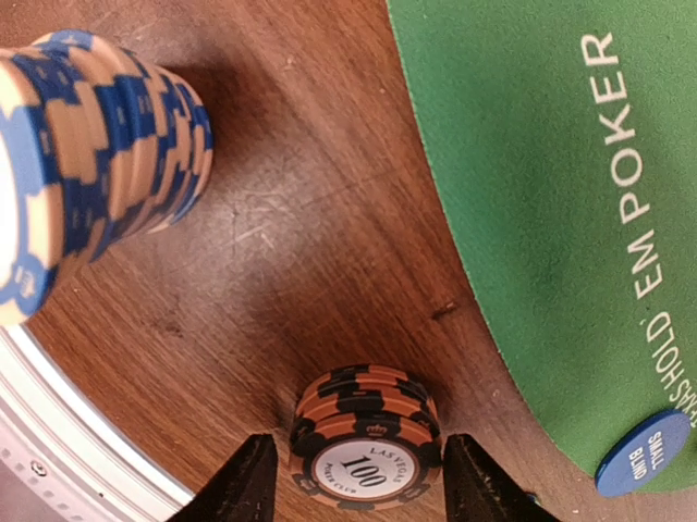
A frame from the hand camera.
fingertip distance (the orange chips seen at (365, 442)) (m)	0.019
